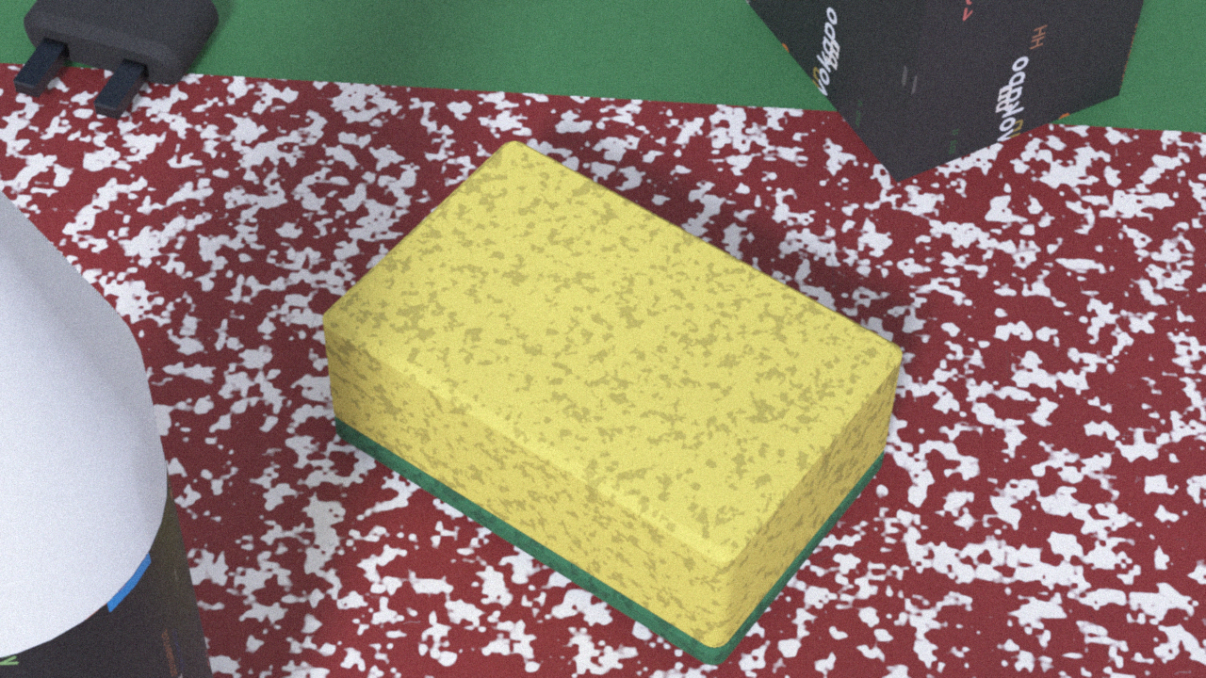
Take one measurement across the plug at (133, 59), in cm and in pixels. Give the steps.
True span ≈ 4.1 cm
Edges: (28, 59), (194, 59)
Span in the image = 194 - 28 = 166 px
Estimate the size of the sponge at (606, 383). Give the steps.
True span ≈ 11.1 cm
Edges: (392, 250), (834, 525)
Span in the image = √((834 - 392)² + (525 - 250)²) = 521 px
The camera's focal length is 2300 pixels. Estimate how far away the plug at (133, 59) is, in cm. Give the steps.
Distance from the camera = focal length · true span / span in the image = 2300 · 4.1 / 166 = 56.8 cm
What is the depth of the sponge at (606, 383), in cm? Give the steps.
Distance from the camera = focal length · true span / span in the image = 2300 · 11.1 / 521 = 49.0 cm
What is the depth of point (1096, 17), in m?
0.552
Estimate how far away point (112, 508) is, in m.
0.335
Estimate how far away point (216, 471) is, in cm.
50.3
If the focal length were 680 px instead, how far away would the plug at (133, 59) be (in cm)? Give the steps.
Distance from the camera = focal length · true span / span in the image = 680 · 4.1 / 166 = 16.8 cm
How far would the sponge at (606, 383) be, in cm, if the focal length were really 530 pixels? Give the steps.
Distance from the camera = focal length · true span / span in the image = 530 · 11.1 / 521 = 11.3 cm
